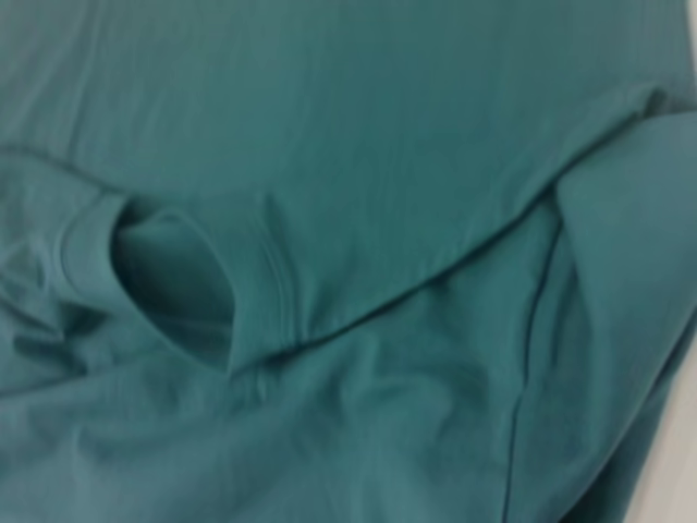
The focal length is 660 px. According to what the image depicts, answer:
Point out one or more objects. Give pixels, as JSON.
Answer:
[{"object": "shirt", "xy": [349, 163]}]

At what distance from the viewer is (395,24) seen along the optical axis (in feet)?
1.015
